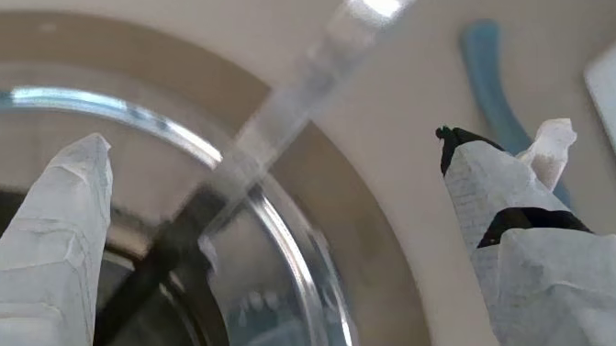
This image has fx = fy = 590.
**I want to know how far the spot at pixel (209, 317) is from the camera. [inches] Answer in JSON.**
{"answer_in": 9.1}

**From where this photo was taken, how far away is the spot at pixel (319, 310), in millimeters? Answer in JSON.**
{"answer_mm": 246}

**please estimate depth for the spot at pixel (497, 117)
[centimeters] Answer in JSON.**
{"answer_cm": 31.4}

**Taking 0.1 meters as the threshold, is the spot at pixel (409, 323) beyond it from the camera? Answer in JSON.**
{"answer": true}

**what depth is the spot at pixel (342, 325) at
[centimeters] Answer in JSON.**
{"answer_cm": 24.7}

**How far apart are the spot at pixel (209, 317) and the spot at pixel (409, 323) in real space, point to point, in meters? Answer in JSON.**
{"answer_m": 0.086}

